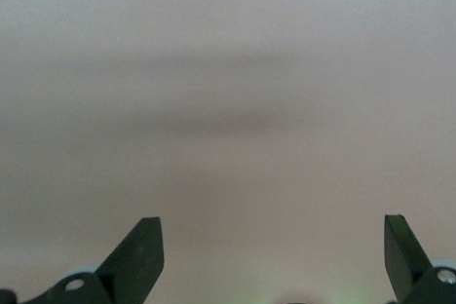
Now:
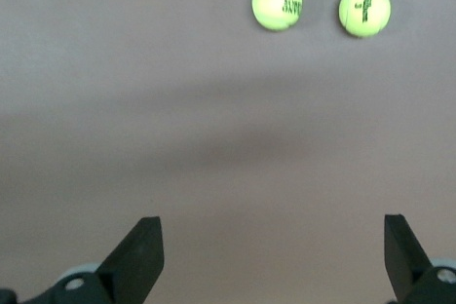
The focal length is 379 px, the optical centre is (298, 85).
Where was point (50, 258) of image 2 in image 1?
[92, 150]
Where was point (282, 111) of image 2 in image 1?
[320, 33]
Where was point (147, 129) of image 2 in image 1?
[192, 38]
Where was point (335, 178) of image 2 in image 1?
[362, 101]
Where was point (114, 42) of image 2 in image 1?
out of view
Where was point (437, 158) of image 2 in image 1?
out of view
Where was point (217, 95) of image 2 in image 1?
[261, 11]
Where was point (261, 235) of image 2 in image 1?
[288, 147]
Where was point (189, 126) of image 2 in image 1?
[232, 39]
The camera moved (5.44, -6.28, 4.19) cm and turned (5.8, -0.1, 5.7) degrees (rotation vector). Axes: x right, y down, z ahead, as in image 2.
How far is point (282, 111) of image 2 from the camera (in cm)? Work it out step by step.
Match in image 1: (320, 33)
Lens distortion: small
Without the rotation = (320, 33) rotated by (-5.8, 0.1, -5.7) degrees = (317, 70)
Disparity in y = 70 - 111 = -41 px
Pixels from centre = 70 - 85 = -15 px
Depth = (focal length * move down - pixels from centre * move ahead) / disparity = (379 * (-6.28) - (-15) * 4.19) / (-41) = (-2380.12 - (-62.85)) / (-41) = -2317.27 / (-41) = 56.5 cm
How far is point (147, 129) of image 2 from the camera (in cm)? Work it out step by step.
Match in image 1: (192, 38)
Lens distortion: small
Without the rotation = (192, 38) rotated by (-5.8, 0.1, -5.7) degrees = (191, 87)
Disparity in x = 191 - 147 = 44 px
Pixels from centre = 191 - 298 = -107 px
Depth = (focal length * move right - pixels from centre * move ahead) / disparity = (379 * 5.44 - (-107) * 4.19) / 44 = (2061.76 - (-448.33)) / 44 = 2510.09 / 44 = 57.0 cm
